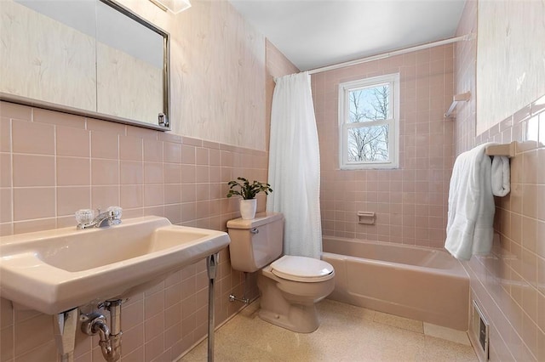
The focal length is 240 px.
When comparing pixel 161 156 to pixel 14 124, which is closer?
pixel 14 124

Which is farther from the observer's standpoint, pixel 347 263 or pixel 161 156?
pixel 347 263

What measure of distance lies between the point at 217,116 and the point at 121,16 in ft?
2.33

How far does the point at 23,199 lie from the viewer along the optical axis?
831mm

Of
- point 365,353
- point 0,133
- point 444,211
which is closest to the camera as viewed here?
point 0,133

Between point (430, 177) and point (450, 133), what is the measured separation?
44 centimetres

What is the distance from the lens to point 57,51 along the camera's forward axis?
3.00 feet

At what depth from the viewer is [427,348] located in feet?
4.81

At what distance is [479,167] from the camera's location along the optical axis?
1033mm

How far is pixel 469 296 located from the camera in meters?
1.62

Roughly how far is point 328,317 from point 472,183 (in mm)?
1344

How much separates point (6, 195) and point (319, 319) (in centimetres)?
185

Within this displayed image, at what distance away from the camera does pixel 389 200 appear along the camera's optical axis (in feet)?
8.17

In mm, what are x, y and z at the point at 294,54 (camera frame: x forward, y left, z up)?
(2531, -230, 1339)

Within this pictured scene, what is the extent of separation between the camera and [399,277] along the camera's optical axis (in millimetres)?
1800

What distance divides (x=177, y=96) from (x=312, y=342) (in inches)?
68.0

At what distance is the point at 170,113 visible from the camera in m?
1.33

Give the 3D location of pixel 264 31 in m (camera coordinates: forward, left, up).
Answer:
(2.12, 0.07, 1.33)

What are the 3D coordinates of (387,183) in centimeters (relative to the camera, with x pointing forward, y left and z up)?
(250, -121, -3)

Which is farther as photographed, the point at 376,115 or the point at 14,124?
the point at 376,115

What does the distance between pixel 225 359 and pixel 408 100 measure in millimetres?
2680

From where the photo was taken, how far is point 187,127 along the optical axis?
1.44 metres

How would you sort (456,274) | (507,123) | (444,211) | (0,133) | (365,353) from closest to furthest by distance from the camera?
(0,133)
(507,123)
(365,353)
(456,274)
(444,211)
